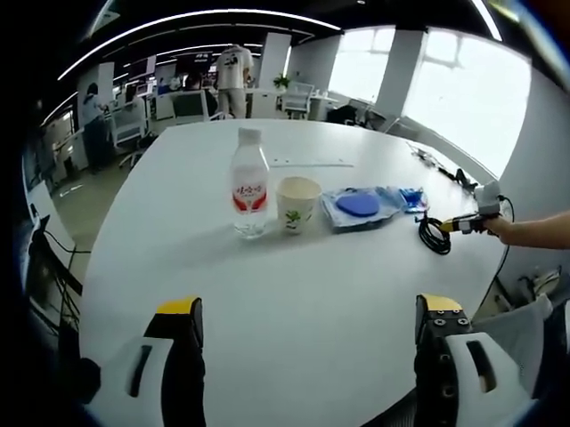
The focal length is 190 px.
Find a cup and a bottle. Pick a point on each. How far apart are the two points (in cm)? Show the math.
Cup: at (297, 191), depth ≈ 31.0 cm
Bottle: at (250, 169), depth ≈ 21.9 cm
Offset across the image ≈ 5.8 cm
Depth offset = 31.0 - 21.9 = 9.1 cm
Straight-line distance = sqrt(offset across the image^2 + depth offset^2) = sqrt(5.8^2 + 9.1^2) = 10.8 cm
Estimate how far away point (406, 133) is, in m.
1.949
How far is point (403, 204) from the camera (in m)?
0.420
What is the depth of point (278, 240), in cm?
30.9
